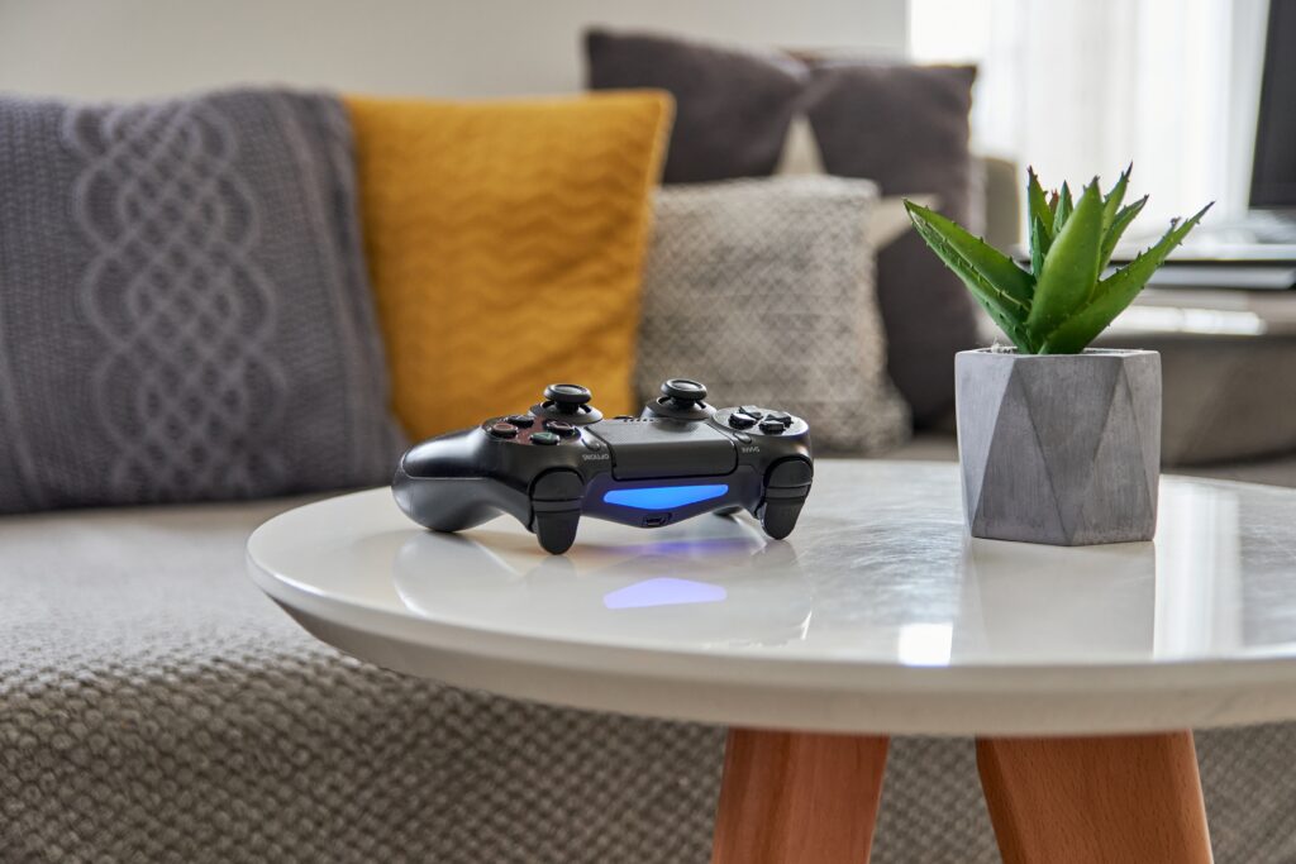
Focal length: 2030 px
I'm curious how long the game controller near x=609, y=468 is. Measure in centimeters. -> It's about 18.2 centimeters long.
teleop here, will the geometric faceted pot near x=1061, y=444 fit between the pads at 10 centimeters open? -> yes
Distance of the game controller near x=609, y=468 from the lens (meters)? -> The game controller near x=609, y=468 sits about 0.870 meters away.
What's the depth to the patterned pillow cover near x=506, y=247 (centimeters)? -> Maybe 151.6 centimeters.
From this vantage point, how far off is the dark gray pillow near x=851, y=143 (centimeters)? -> The camera is 171.4 centimeters from the dark gray pillow near x=851, y=143.
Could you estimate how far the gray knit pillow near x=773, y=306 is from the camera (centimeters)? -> It's 157.2 centimeters away.
